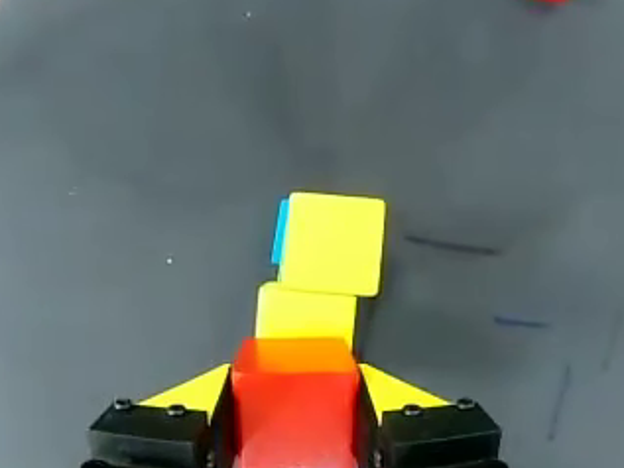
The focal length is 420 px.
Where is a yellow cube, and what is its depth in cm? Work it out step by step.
Location: (333, 234)
Edge pixels: (284, 239), (380, 249)
Size in the image = √((380 − 284)² + (249 − 239)²) = 97 px
True size ≈ 2.9 cm
Depth = focal length × true size ÷ size in the image = 420 × 2.9 ÷ 97 = 12.6 cm
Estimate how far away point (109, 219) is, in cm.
21.8
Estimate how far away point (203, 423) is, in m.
0.068
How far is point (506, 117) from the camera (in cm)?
21.5
